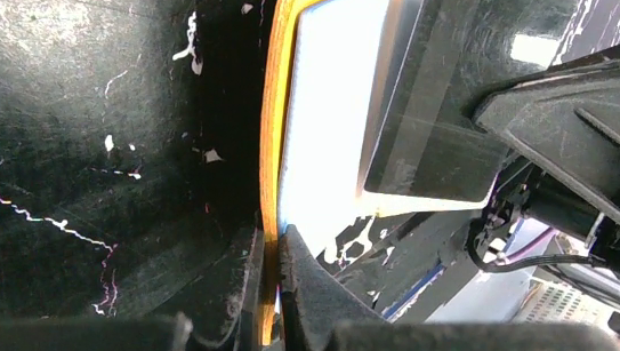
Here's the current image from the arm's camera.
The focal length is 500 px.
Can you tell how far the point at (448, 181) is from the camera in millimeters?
The picture puts the point at (448, 181) at a depth of 198 millimetres.

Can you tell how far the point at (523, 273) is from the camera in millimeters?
The picture puts the point at (523, 273) at a depth of 671 millimetres.

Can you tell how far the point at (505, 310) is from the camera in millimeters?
The picture puts the point at (505, 310) at a depth of 696 millimetres.

